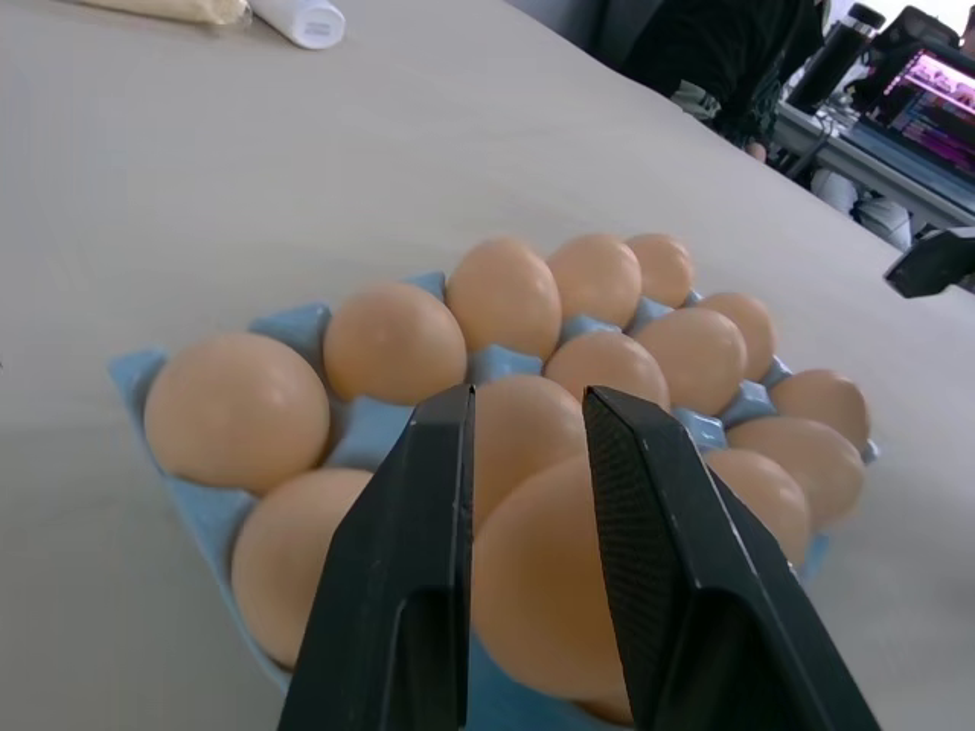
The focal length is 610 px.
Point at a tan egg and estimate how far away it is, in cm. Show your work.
Position in the image: (238, 404)
Edges: (148, 397), (327, 424)
Size in pixels = √((327 − 148)² + (424 − 397)²) = 181 px
True size ≈ 3.8 cm
Depth = focal length × true size ÷ size in pixels = 610 × 3.8 ÷ 181 = 12.8 cm
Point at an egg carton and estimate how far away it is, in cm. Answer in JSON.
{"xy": [370, 425], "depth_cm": 14.6}
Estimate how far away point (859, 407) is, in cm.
22.8
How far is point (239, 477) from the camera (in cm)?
12.7
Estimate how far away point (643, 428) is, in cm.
7.6
